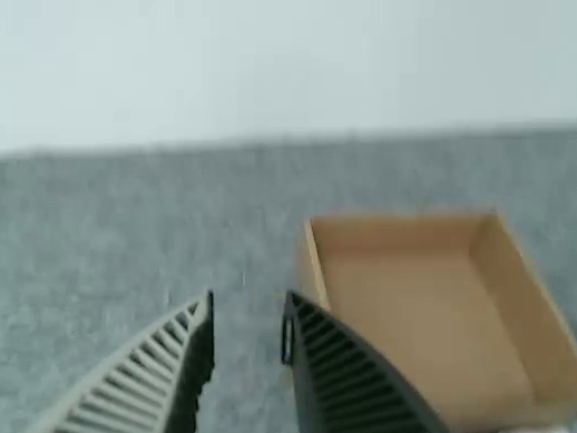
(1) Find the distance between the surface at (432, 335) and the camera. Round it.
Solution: approx. 17 in
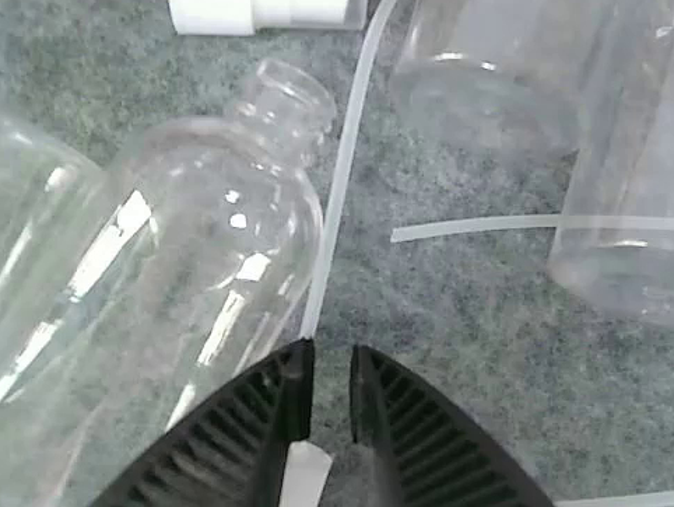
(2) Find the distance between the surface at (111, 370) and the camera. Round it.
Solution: approx. 5 in
